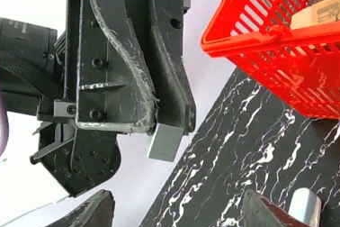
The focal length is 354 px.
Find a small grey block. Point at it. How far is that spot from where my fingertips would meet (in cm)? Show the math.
Where the fingertips would meet: pixel (179, 201), depth ≈ 14.9 cm
Small grey block: pixel (164, 144), depth ≈ 15.3 cm
Ahead = object depth - fingertip depth = 15.3 - 14.9 = 0.4 cm
Right of the fingertips ≈ -0.6 cm
Down from the fingertips ≈ -2.4 cm
Total distance = sqrt(ahead^2 + right^2 + down^2) = sqrt(0.4^2 + (-0.6)^2 + (-2.4)^2) = 2.5 cm
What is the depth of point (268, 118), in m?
0.688
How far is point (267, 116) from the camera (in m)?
0.693
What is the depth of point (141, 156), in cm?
82.4
